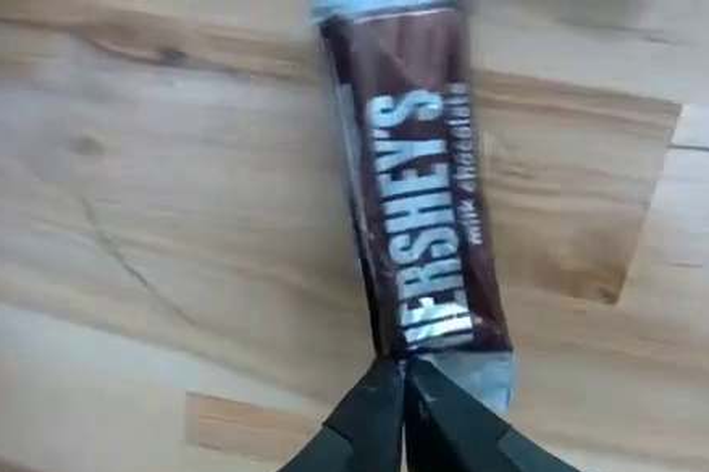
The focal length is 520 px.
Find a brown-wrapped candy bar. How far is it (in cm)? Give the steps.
Location: (394, 41)
Endpoints: (353, 212), (481, 194)
Apparent span = sqrt((481 - 353)^2 + (212 - 194)^2) = 129 px
True span: about 2.6 cm
Depth = focal length * true span / apparent span = 520 * 2.6 / 129 = 10.5 cm
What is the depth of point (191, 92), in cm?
11.5
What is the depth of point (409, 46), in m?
0.10
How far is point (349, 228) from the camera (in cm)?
12.0
